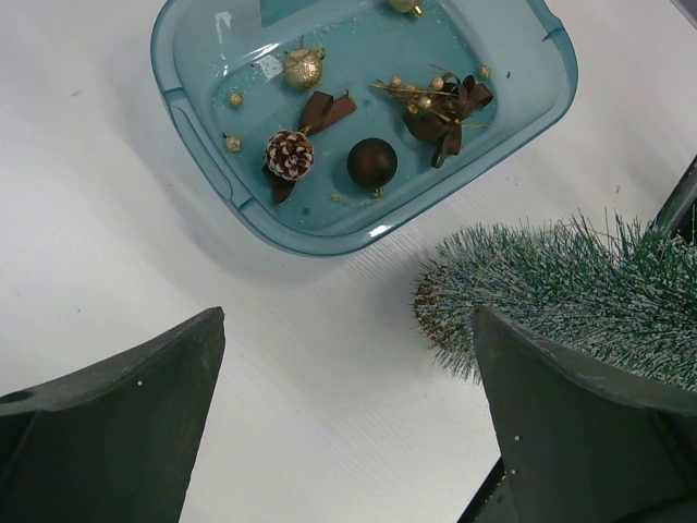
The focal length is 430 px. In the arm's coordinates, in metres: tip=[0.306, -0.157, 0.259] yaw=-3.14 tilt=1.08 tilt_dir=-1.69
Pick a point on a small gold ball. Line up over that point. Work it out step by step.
Small gold ball: pixel (233, 142)
Spot straight below the gripper: (287, 333)
Gap right in the image: about -0.056 m
Gap up in the image: about 0.174 m
Image right, in the arm's axes = (cos(yaw), sin(yaw)) = (cos(-3.14), sin(-3.14)) = (-1.000, -0.002)
Image up, in the arm's axes = (-sin(yaw), cos(yaw)) = (0.002, -1.000)
Move = gap right * image right + gap up * image up = -0.056 * (-1.000, -0.002) + 0.174 * (0.002, -1.000) = (0.056, -0.174) m
New position = tip + move = (0.306, -0.157) + (0.056, -0.174) = (0.362, -0.331) m
Distance to move = sqrt(0.056^2 + (-0.174)^2) = 0.183 m
Lined up already (within 0.02 m)? 0.183 >= 0.02, so no
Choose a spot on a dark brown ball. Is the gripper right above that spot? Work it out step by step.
Dark brown ball: pixel (371, 157)
Spot straight below the gripper: (287, 333)
Gap right in the image: about 0.068 m
Gap up in the image: about 0.158 m
Image right, in the arm's axes = (cos(yaw), sin(yaw)) = (cos(-3.14), sin(-3.14)) = (-1.000, -0.002)
Image up, in the arm's axes = (-sin(yaw), cos(yaw)) = (0.002, -1.000)
Move = gap right * image right + gap up * image up = 0.068 * (-1.000, -0.002) + 0.158 * (0.002, -1.000) = (-0.068, -0.158) m
New position = tip + move = (0.306, -0.157) + (-0.068, -0.158) = (0.238, -0.315) m
Distance to move = sqrt((-0.068)^2 + (-0.158)^2) = 0.172 m
Lined up (within 0.02 m)? 0.172 >= 0.02, so no
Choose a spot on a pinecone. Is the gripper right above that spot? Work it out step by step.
Pinecone: pixel (289, 155)
Spot straight below the gripper: (287, 333)
Gap right in the image: about -0.006 m
Gap up in the image: about 0.154 m
Image right, in the arm's axes = (cos(yaw), sin(yaw)) = (cos(-3.14), sin(-3.14)) = (-1.000, -0.002)
Image up, in the arm's axes = (-sin(yaw), cos(yaw)) = (0.002, -1.000)
Move = gap right * image right + gap up * image up = -0.006 * (-1.000, -0.002) + 0.154 * (0.002, -1.000) = (0.006, -0.154) m
New position = tip + move = (0.306, -0.157) + (0.006, -0.154) = (0.312, -0.311) m
Distance to move = sqrt(0.006^2 + (-0.154)^2) = 0.154 m
Lined up (within 0.02 m)? 0.154 >= 0.02, so no
